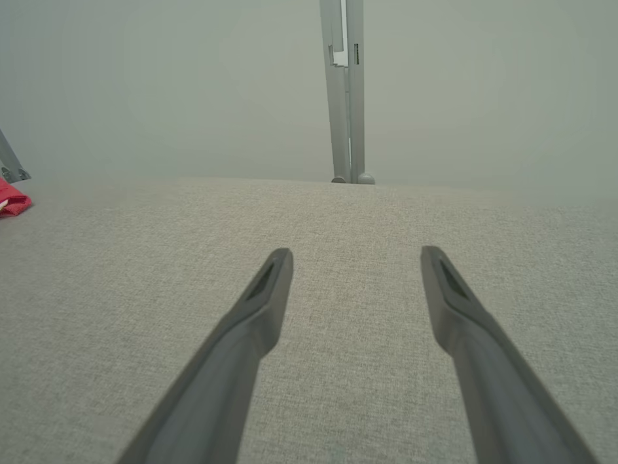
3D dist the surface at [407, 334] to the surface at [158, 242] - 25 centimetres
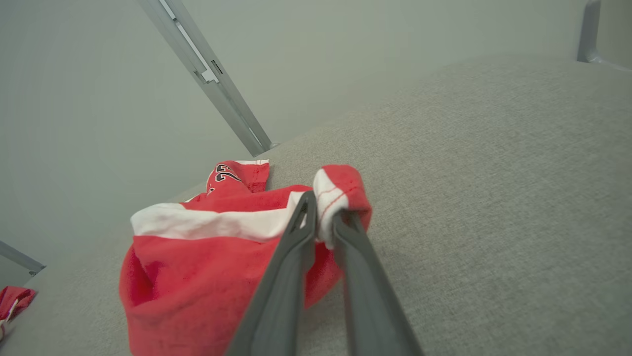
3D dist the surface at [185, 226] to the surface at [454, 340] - 16 centimetres
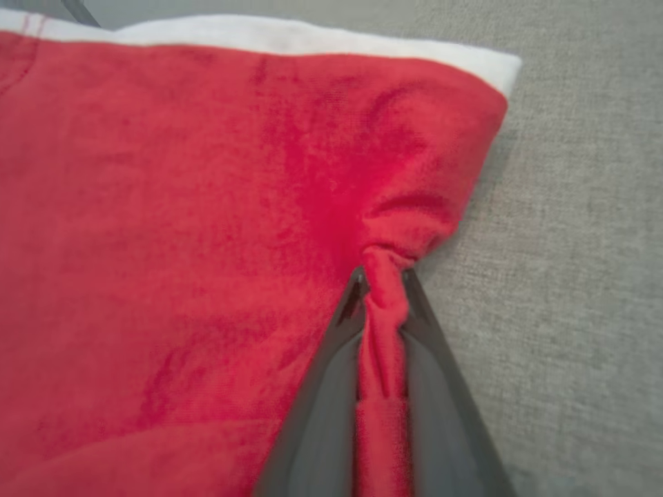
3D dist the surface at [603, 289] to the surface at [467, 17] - 15 centimetres
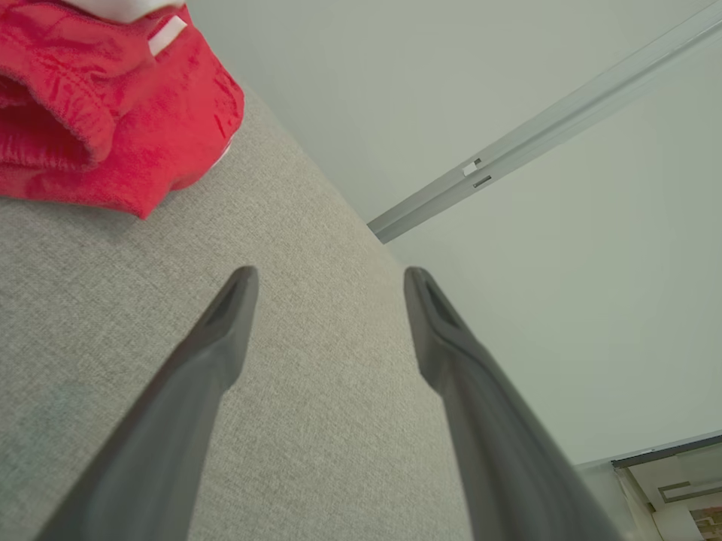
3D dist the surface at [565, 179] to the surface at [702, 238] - 30 centimetres
